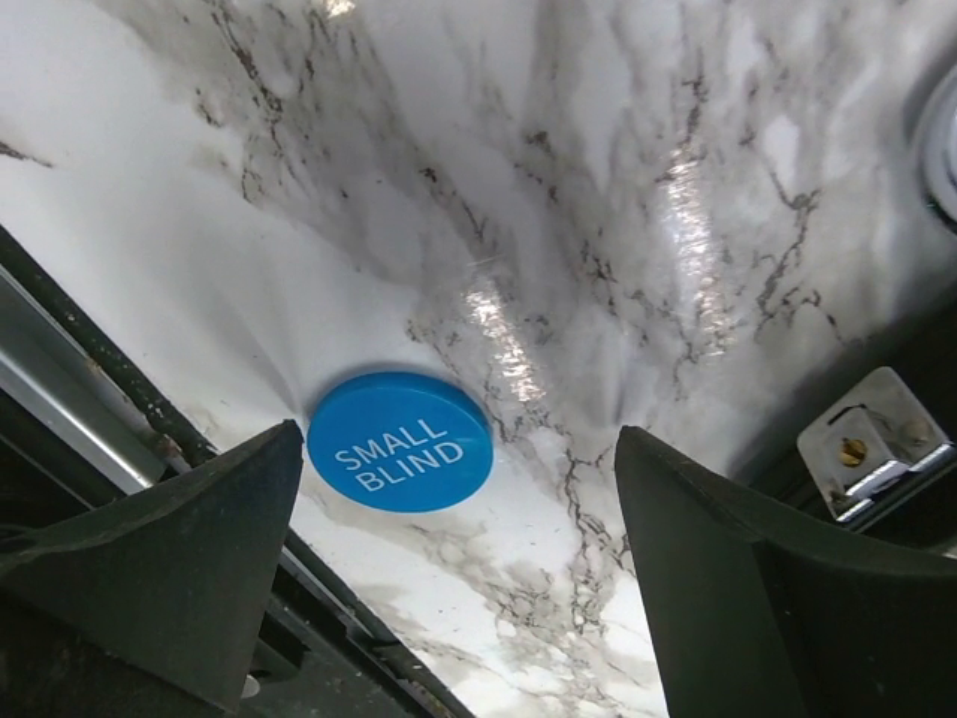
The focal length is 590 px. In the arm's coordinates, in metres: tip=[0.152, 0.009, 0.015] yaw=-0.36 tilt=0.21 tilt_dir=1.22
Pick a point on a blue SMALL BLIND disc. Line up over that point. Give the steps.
Blue SMALL BLIND disc: pixel (399, 442)
Going straight down, the gripper lands at: (457, 431)
Error right in the image ~ -0.016 m
Error up in the image ~ -0.004 m
Image right, in the arm's axes = (cos(yaw), sin(yaw)) = (cos(-0.36), sin(-0.36)) = (0.936, -0.352)
Image up, in the arm's axes = (-sin(yaw), cos(yaw)) = (0.352, 0.936)
Move = error right * image right + error up * image up = -0.016 * (0.936, -0.352) + (-0.004) * (0.352, 0.936) = (-0.016, 0.002) m
Target = tip + move = (0.152, 0.009) + (-0.016, 0.002) = (0.136, 0.011) m
Length of the move = sqrt((-0.016)**2 + 0.002**2) = 0.016 m
Lined up already (within 0.02 m)? 0.016 < 0.02, so yes
